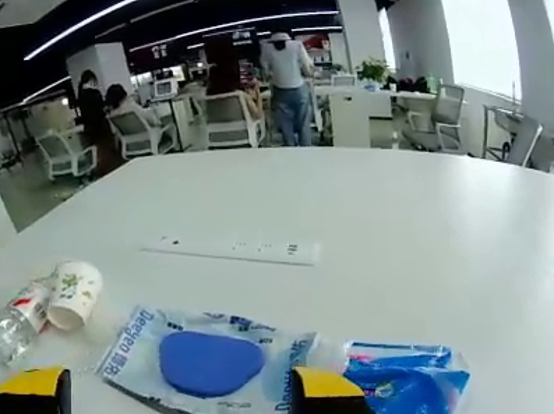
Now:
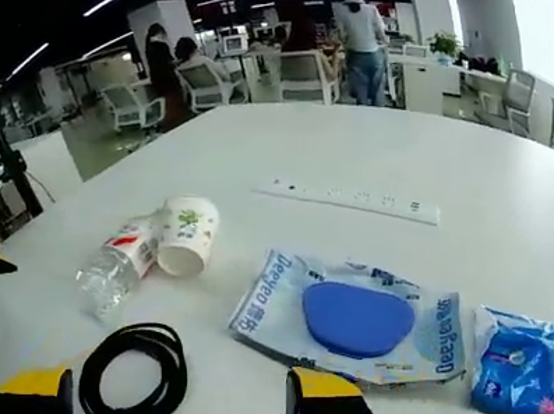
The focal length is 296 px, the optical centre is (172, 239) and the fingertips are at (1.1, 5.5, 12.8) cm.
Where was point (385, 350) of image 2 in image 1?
[230, 390]
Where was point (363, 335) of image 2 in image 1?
[210, 377]
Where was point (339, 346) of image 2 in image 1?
[186, 387]
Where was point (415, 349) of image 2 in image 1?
[260, 388]
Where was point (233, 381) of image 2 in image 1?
out of view
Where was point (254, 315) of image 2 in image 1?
[118, 362]
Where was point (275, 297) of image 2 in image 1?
[137, 346]
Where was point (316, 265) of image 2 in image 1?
[176, 317]
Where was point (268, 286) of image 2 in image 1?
[131, 337]
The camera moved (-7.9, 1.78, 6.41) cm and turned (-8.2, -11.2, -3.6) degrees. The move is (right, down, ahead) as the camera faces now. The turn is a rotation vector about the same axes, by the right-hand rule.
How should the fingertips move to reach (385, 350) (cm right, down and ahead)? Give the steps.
In image 1: (230, 390)
Lens distortion: too large to triangulate
Estimated depth ≈ 17.7 cm
Right of the camera ≈ 17.0 cm
Down from the camera ≈ 8.9 cm
Offset = (right, down, depth) - fingertips = (17.0, 8.9, 17.7) - (1.1, 5.5, 12.8) = (15.9, 3.4, 4.9) cm
Between the fingers? no
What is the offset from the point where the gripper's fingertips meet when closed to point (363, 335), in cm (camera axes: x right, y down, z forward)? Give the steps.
In image 1: (210, 377)
Lens distortion: too large to triangulate
Estimated depth ≈ 19.6 cm
Right of the camera ≈ 15.7 cm
Down from the camera ≈ 7.9 cm
Offset = (right, down, depth) - fingertips = (15.7, 7.9, 19.6) - (1.1, 5.5, 12.8) = (14.6, 2.4, 6.8) cm
Between the fingers? no
